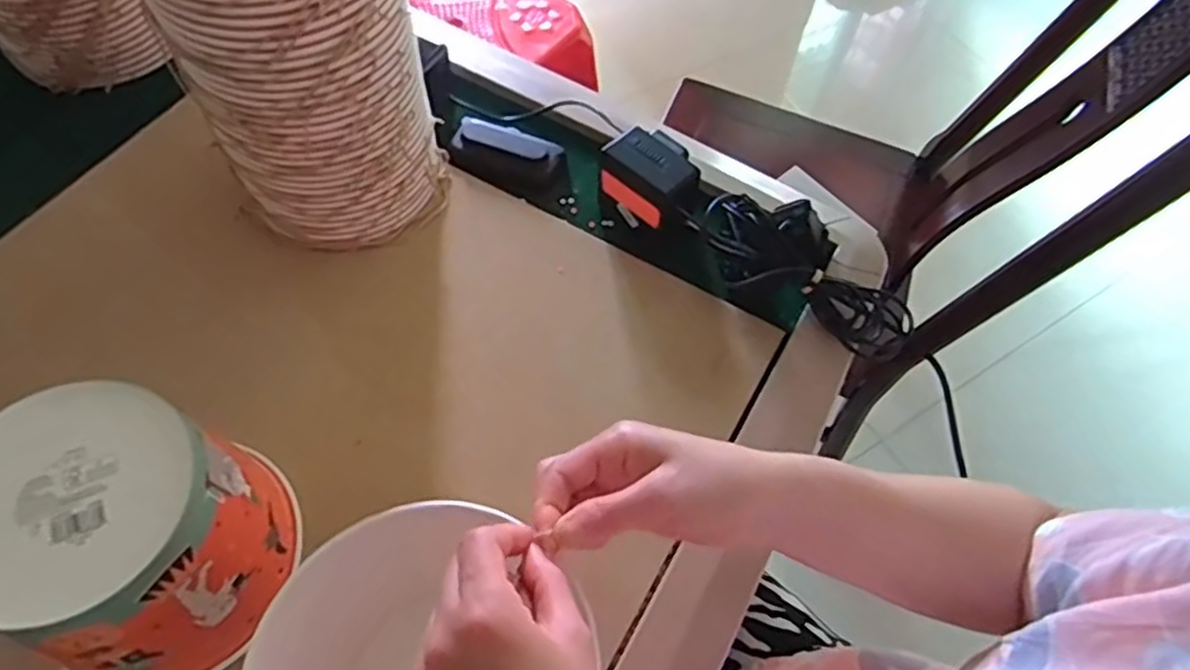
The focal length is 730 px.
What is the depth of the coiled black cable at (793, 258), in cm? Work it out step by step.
Endpoints: (701, 217), (913, 325)
Real size ≈ 19.9 cm
Apparent size = √((913 − 701)² + (325 − 217)²) = 238 px
Distance = focal length × real size ÷ apparent size = 730 × 19.9 ÷ 238 = 61.0 cm
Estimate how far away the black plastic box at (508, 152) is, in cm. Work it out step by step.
Endpoints: (449, 144), (568, 189)
Real size ≈ 11.8 cm
Apparent size = √((568 − 449)² + (189 − 144)²) = 127 px
Distance = focal length × real size ÷ apparent size = 730 × 11.8 ÷ 127 = 67.8 cm
